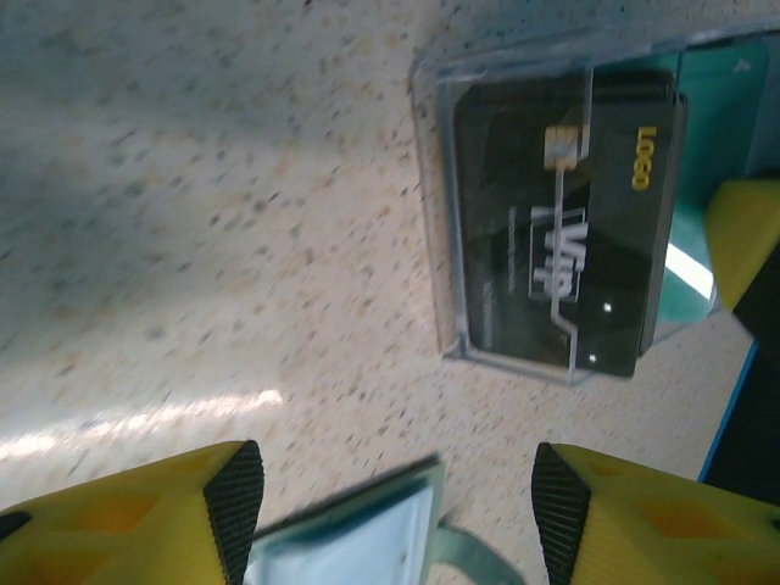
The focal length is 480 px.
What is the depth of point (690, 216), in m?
0.151
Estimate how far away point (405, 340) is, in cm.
17.1
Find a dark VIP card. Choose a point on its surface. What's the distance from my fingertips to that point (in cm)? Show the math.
Where the fingertips would meet: pixel (396, 466), depth ≈ 9.3 cm
Dark VIP card: pixel (618, 198), depth ≈ 12.7 cm
Ahead = object depth - fingertip depth = 12.7 - 9.3 = 3.4 cm
Right of the fingertips ≈ 6.0 cm
Down from the fingertips ≈ -6.0 cm
Straight-line distance = √(ahead² + right² + down²) = √(3.4² + 6.0² + (-6.0)²) = 9.1 cm
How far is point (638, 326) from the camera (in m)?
0.142
